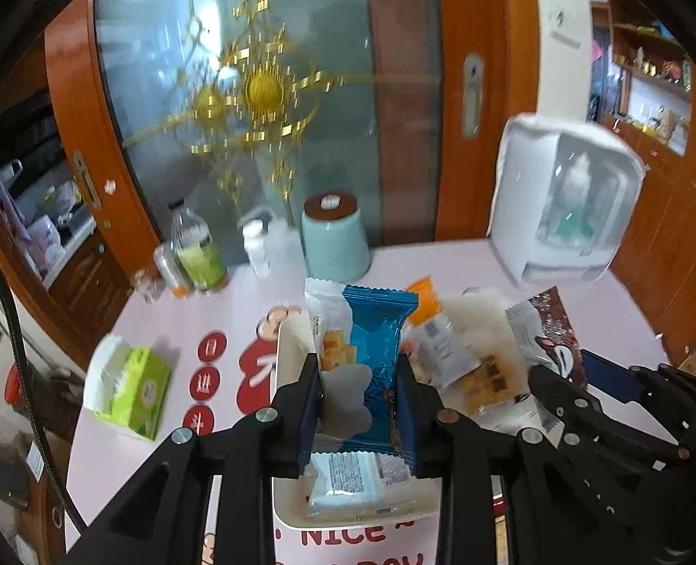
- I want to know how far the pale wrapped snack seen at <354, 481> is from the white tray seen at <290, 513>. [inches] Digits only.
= 2.7
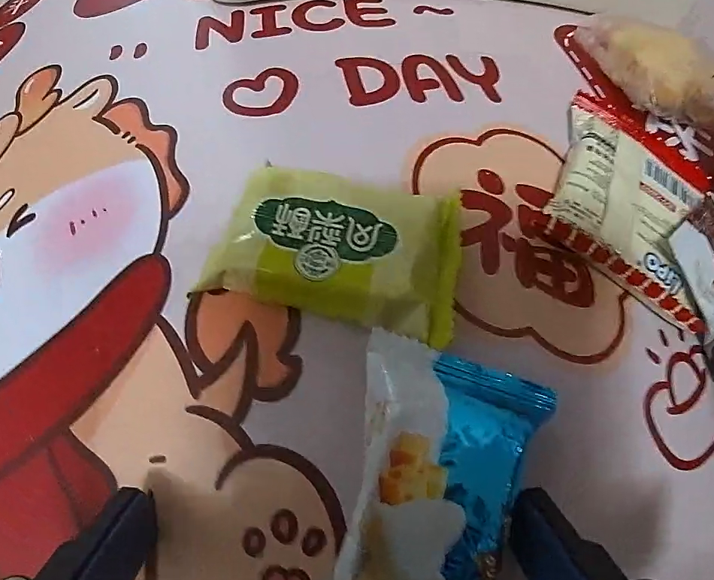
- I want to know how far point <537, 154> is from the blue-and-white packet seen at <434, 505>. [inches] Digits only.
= 5.2
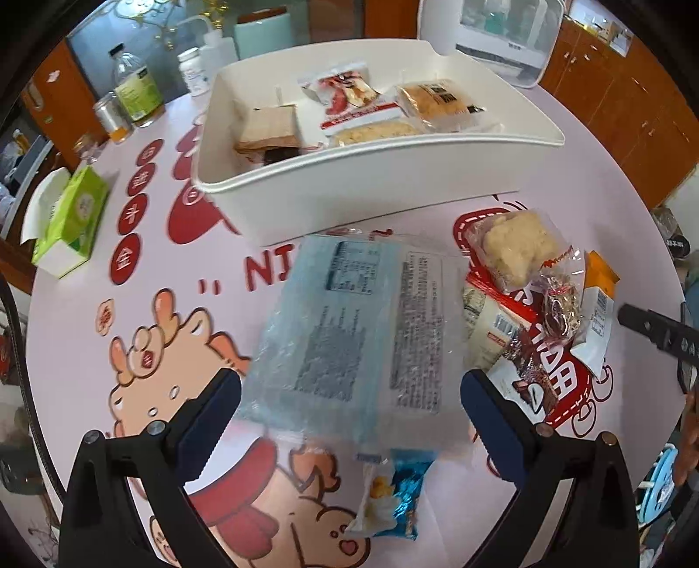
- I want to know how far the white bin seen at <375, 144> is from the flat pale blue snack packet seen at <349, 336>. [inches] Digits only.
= 4.4
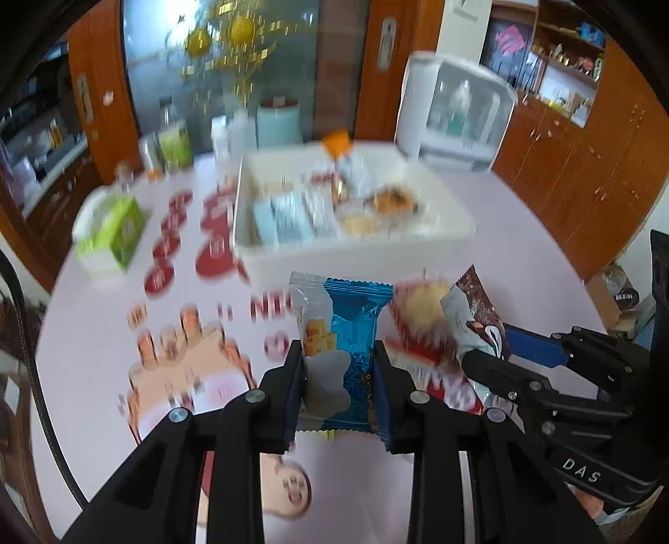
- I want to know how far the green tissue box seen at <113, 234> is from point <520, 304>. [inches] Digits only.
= 26.7
